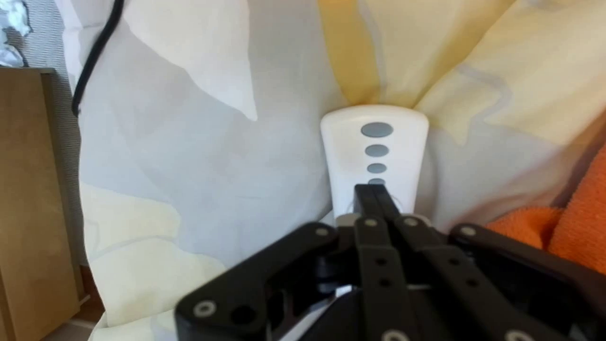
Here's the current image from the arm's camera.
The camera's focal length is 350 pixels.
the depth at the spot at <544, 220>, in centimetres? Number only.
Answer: 18.2
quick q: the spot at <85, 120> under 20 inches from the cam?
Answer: Yes.
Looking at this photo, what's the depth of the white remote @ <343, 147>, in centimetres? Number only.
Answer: 19.0
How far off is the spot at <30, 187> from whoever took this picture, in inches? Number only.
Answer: 40.6
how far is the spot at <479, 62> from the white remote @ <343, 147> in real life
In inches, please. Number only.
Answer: 3.3
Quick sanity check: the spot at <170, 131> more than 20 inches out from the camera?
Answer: No.
